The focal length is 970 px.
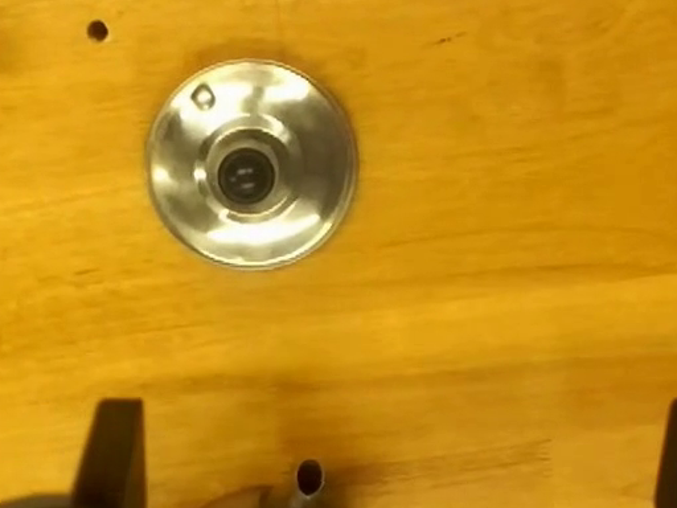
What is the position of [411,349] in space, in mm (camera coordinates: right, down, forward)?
(35, 47, 476)

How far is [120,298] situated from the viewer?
46.3 cm

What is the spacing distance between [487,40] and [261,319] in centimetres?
16.3

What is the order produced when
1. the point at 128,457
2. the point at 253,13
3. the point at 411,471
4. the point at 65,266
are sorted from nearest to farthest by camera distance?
the point at 128,457
the point at 253,13
the point at 65,266
the point at 411,471

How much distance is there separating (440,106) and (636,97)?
0.277ft

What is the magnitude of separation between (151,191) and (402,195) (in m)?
0.12

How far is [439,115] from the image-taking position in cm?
44.5

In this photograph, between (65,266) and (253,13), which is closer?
(253,13)

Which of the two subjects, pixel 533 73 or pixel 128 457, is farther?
pixel 533 73

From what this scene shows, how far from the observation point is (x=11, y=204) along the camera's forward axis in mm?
449

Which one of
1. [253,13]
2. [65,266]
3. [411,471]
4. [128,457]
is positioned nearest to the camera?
[128,457]

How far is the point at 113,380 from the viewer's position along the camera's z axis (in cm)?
47.5

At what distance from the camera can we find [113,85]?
43.6cm

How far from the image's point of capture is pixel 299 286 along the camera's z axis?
18.32 inches

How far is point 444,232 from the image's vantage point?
0.46 metres

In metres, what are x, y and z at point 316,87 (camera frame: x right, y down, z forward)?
(-0.010, -0.071, 0.427)

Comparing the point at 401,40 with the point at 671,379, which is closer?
the point at 401,40

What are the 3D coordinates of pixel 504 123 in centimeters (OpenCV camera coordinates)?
(7.3, -5.7, 44.7)

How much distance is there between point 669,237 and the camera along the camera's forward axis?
466 mm

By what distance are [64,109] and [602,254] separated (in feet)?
0.84

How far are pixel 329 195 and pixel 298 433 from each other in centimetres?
12.7

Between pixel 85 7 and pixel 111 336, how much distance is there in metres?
0.15

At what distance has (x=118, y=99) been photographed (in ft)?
1.44
